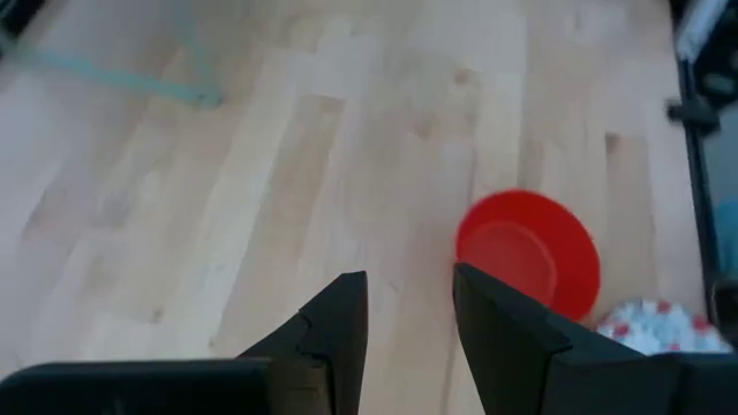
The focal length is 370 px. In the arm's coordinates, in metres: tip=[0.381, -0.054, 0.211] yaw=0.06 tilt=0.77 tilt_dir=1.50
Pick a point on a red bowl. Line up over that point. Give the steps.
Red bowl: at (529, 253)
Going straight down, the gripper lands at: (353, 339)
Offset right in the image ≈ 0.159 m
Offset up in the image ≈ 0.075 m
Image right, in the arm's axes = (cos(yaw), sin(yaw)) = (cos(0.06), sin(0.06)) = (0.998, 0.060)
Image up, in the arm's axes = (-sin(yaw), cos(yaw)) = (-0.060, 0.998)
Move = offset right × image right + offset up × image up = 0.159 × (0.998, 0.060) + 0.075 × (-0.060, 0.998) = (0.154, 0.084) m
New position = tip + move = (0.381, -0.054) + (0.154, 0.084) = (0.535, 0.030) m
Length of the move = √(0.154² + 0.084²) = 0.175 m
Lined up already (within 0.02 m)? 0.175 ≥ 0.02, so no
